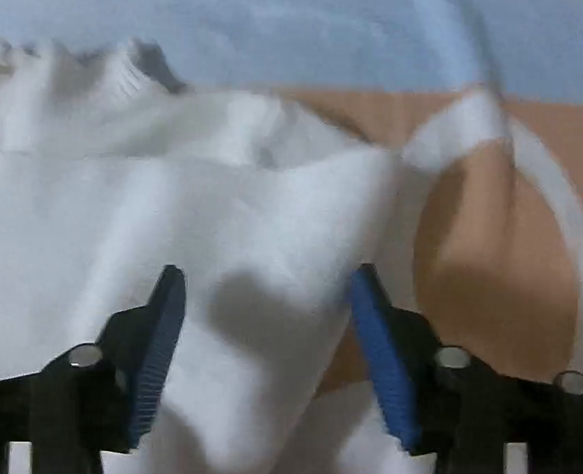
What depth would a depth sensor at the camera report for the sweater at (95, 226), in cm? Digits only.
15.1
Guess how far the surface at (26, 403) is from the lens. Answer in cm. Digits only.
6.7
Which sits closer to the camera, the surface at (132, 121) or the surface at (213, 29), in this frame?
surface at (132, 121)
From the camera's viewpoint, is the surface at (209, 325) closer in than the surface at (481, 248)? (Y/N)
Y
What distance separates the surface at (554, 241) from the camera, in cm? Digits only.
15.4
